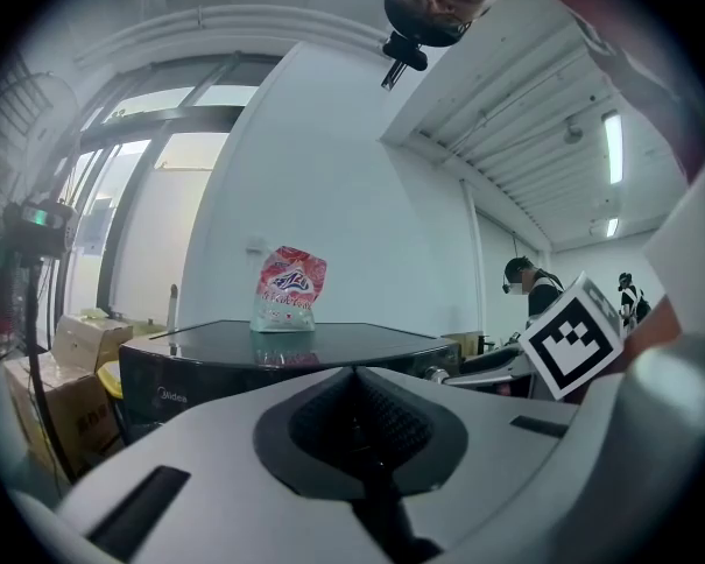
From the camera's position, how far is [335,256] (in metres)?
1.079

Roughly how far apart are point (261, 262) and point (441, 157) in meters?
2.086

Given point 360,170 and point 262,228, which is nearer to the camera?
point 262,228

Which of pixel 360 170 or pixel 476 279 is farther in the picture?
pixel 476 279

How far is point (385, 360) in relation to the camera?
237 mm

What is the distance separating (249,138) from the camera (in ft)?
3.133

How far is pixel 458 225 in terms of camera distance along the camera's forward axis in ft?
5.420

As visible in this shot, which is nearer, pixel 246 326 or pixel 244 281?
pixel 246 326

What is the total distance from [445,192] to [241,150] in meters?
1.899

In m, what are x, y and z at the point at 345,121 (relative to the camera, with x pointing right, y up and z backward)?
(-0.063, 1.454, -1.275)

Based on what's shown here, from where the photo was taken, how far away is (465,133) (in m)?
1.378

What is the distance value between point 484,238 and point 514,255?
1181mm

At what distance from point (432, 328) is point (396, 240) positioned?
753 millimetres

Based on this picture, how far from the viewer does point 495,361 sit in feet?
0.636

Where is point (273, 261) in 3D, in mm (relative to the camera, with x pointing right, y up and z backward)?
(-242, 63, -509)

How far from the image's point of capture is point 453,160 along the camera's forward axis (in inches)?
66.05

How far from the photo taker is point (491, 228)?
7.441 feet
